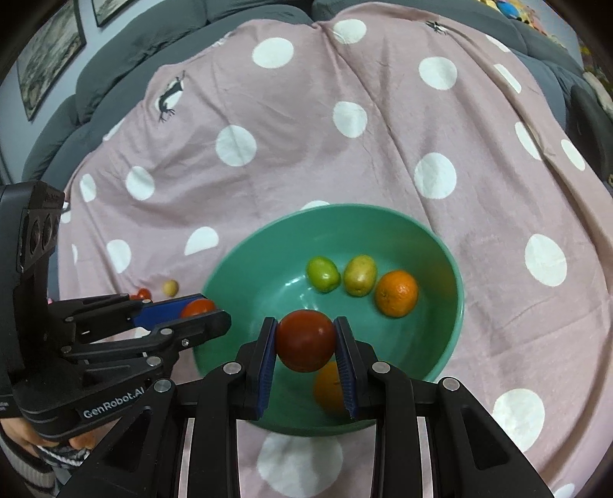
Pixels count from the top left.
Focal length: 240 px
**In a left-right mirrored copy of the photo, which side of the red tomato at (197, 307) is the green fruit at (323, 274) on, left or right?
A. right B. left**
B. left

**If you numbered the green fruit at (323, 274) and the red tomato at (197, 307) from left to right, which would get number 1: the red tomato at (197, 307) or the green fruit at (323, 274)?
A. the green fruit B. the red tomato**
B. the red tomato

**Were both items moved onto the same ray from the camera without changing their distances, which would be the occluder, the yellow-green fruit at (359, 275) or the red tomato at (197, 307)?
A. the yellow-green fruit B. the red tomato**
B. the red tomato

